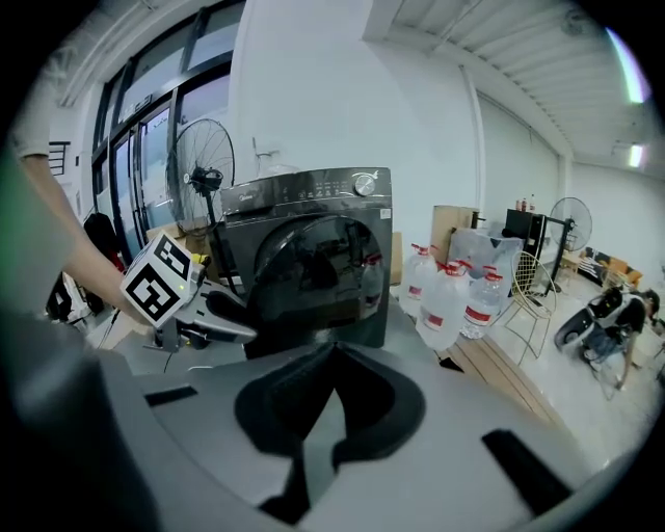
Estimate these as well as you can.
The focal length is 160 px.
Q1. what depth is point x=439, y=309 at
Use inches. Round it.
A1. ~29 in.

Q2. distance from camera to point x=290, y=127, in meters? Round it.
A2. ~0.97 m.

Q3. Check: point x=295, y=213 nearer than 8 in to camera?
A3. No.

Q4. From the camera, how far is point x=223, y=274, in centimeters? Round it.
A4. ~167 cm.

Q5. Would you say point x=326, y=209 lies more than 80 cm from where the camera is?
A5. No.

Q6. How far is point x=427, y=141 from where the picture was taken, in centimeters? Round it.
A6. ~106 cm.

